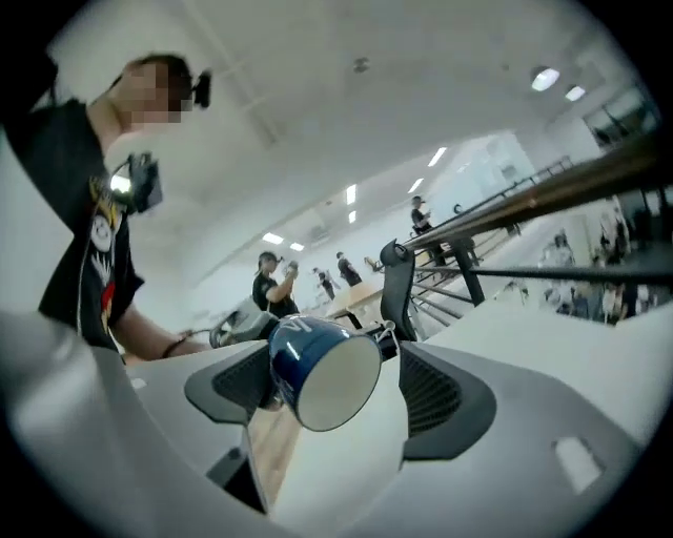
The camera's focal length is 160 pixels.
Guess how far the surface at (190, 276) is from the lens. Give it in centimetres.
around 257.0 centimetres
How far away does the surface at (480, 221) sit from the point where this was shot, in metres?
around 0.407 metres
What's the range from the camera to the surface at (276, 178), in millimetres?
around 2203 millimetres
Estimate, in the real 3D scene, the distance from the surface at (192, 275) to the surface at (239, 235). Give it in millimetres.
around 1458 millimetres
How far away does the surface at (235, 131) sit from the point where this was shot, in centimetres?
around 164.1 centimetres
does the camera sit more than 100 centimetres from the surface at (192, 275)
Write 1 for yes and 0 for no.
1
